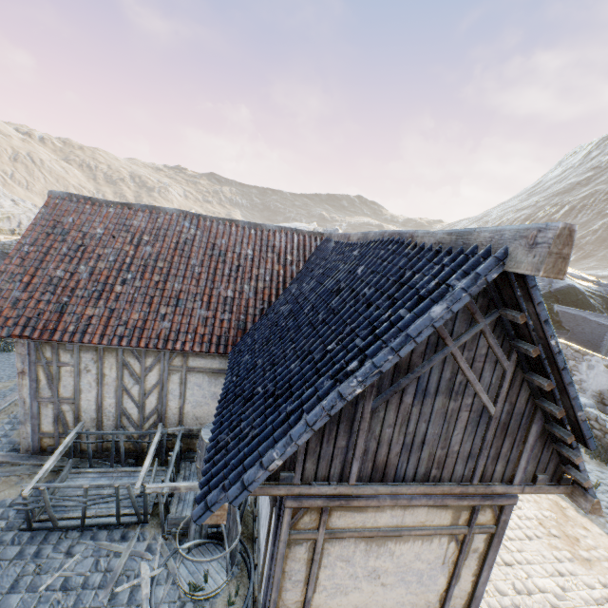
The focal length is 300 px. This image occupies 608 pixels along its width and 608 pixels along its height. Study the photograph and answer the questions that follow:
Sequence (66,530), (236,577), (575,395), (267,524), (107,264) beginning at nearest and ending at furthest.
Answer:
(575,395)
(267,524)
(236,577)
(66,530)
(107,264)

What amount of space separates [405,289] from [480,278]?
2.85 feet

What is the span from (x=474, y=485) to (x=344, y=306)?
275 centimetres

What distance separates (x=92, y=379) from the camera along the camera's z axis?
6836 mm

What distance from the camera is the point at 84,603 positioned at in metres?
4.56

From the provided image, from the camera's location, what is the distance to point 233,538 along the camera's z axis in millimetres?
5484

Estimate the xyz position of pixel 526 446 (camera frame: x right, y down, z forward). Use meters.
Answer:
(2.75, 1.75, 3.75)

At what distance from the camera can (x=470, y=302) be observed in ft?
10.4

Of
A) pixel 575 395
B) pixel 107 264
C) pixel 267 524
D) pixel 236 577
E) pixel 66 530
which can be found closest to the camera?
pixel 575 395

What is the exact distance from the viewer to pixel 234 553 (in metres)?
5.36

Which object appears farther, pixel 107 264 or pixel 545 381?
pixel 107 264

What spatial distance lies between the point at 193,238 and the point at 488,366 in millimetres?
7749

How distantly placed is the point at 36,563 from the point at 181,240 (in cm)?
698

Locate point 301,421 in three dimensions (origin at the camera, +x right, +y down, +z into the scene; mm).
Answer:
(-23, 1133, 2936)

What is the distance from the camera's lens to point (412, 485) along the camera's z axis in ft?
11.8

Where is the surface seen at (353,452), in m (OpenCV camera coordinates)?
(0.56, 1.67, 3.41)

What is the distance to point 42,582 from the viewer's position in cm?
473

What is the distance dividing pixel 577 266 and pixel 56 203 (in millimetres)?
82356

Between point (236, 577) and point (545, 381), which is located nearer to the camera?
point (545, 381)

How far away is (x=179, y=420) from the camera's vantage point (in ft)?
24.2

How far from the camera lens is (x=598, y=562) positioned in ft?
21.3

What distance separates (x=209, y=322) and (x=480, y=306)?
5808mm

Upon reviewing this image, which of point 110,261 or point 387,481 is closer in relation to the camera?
point 387,481
